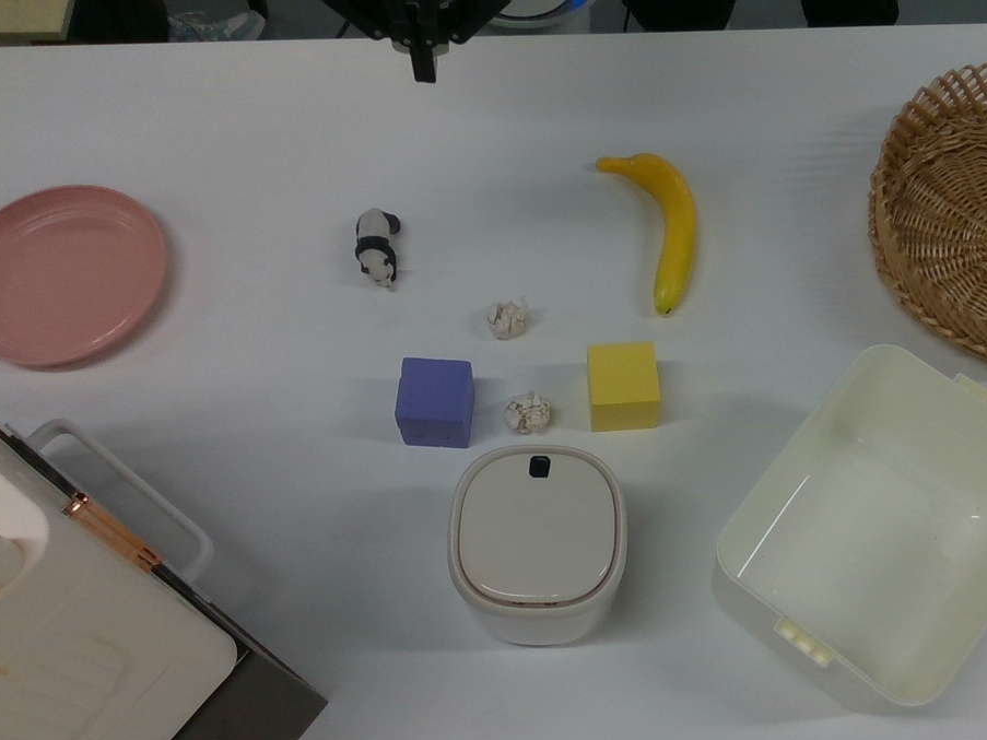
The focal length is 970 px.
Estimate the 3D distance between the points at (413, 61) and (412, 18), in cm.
3.2
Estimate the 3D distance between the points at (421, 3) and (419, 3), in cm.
0.9
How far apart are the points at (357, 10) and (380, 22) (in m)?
0.018
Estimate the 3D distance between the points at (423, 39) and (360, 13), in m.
0.043
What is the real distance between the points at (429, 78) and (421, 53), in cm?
2.1
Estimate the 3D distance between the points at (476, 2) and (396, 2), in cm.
5.0
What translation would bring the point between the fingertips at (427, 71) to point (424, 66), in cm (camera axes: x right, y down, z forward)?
0.0, 0.0, -1.1
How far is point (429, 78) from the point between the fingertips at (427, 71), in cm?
1.3
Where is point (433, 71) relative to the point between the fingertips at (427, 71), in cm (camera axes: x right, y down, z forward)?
0.7, 0.5, -1.6
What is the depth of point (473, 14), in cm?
62.5
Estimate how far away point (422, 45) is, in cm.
66.1
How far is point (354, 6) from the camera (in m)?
0.619
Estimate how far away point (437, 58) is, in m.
0.670
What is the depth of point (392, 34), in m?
0.650
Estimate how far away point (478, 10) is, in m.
0.621
